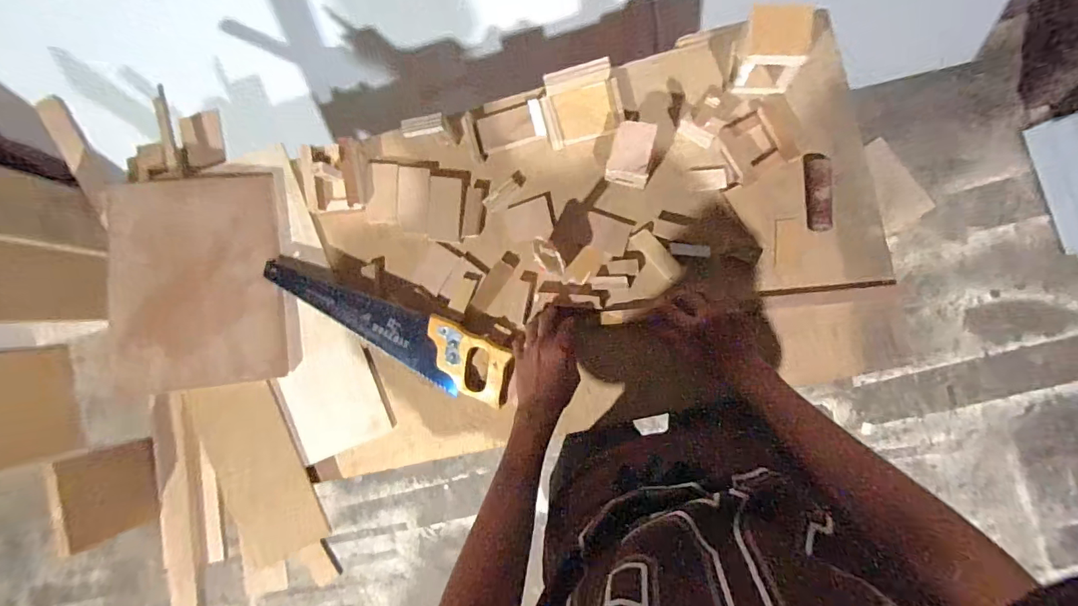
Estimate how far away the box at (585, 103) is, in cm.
67.3
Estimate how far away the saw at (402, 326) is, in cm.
70.5
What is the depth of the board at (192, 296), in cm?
67.9
